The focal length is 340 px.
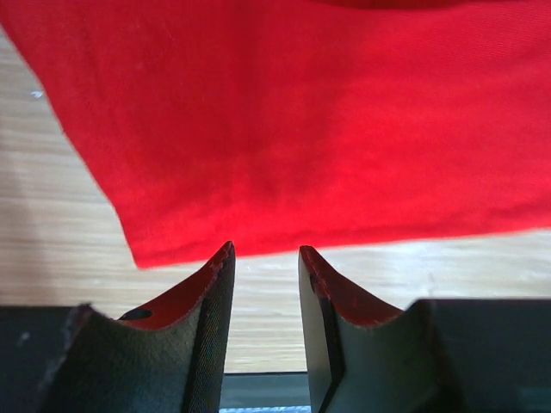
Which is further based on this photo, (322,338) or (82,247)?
(82,247)

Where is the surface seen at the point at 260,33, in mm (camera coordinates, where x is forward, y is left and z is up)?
(115, 5, 60)

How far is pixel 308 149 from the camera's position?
15.2 cm

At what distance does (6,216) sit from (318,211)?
0.519 feet

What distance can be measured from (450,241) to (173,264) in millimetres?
173

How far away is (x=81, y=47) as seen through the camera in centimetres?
11.3

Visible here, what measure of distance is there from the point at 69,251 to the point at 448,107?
0.207 metres

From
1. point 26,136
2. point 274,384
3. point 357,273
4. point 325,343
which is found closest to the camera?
point 325,343

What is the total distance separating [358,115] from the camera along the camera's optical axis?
14.1 centimetres

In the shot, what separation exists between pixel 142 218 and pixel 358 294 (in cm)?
12.5

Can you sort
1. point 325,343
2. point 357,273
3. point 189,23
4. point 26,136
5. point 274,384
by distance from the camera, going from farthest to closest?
1. point 274,384
2. point 357,273
3. point 26,136
4. point 189,23
5. point 325,343

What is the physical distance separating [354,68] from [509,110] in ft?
0.241

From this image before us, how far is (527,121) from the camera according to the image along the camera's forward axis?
148 millimetres

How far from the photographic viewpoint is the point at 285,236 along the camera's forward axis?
0.193 m

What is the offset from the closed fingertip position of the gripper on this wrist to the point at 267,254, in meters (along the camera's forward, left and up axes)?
(0.055, 0.002, -0.009)

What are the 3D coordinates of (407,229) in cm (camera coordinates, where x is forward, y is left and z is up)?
(19.7, -7.7, -1.2)

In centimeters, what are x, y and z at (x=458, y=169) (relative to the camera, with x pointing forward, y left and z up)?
(16.7, -9.0, 1.9)

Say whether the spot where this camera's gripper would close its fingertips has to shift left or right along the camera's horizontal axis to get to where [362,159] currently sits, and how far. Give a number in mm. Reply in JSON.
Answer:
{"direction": "right", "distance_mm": 44}

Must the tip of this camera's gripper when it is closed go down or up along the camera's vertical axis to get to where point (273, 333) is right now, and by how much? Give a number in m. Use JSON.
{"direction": "down", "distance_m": 0.088}

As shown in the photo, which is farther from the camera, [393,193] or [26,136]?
[393,193]

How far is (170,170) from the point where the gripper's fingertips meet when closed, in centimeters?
5.8

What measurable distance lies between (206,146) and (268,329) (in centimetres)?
18.8

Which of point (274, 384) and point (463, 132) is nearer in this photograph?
point (463, 132)

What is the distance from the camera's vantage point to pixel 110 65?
4.66 inches

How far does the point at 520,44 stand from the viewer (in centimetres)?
12.3

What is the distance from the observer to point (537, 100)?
141 millimetres

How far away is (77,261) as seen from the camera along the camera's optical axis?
197 mm
